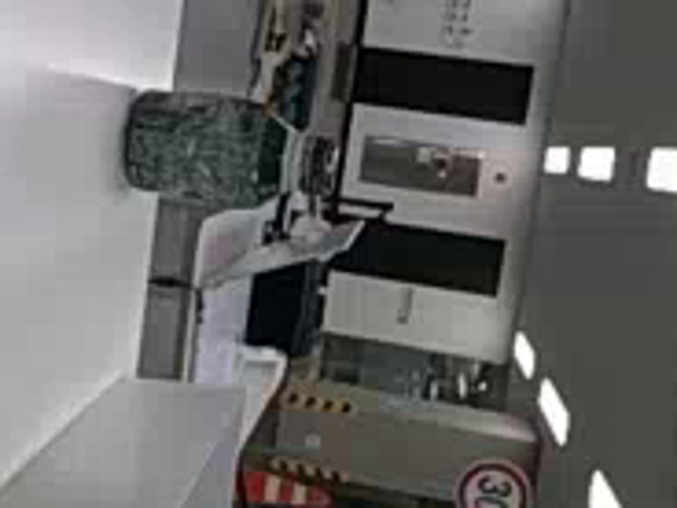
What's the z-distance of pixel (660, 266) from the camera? Depth: 5.34 meters.
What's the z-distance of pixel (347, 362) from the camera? Depth: 9.73 meters.
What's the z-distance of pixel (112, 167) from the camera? Depth: 0.47 meters.
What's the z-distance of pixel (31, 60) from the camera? Depth: 0.35 meters.
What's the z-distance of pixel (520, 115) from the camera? Depth: 8.77 meters.
